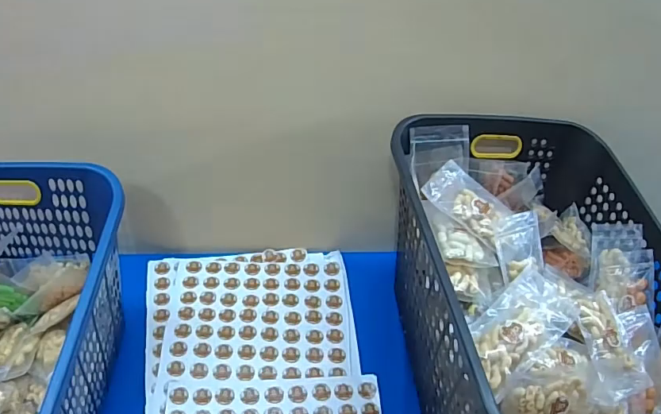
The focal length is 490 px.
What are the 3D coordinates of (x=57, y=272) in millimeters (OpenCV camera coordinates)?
(-435, 100, 689)

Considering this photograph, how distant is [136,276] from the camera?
90.1 centimetres

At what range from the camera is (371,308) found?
35.34 inches

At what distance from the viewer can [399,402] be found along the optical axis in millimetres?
767

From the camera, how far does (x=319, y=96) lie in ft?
2.78

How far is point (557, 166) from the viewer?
86.4 cm

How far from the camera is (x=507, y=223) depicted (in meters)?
0.68

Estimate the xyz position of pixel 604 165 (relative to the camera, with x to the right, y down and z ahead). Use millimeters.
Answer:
(506, -86, 785)

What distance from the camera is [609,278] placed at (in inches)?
27.71

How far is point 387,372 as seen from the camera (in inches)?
31.72

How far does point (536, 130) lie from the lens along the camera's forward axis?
0.83 metres

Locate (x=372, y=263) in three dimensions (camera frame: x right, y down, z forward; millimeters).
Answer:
(85, 113, 982)
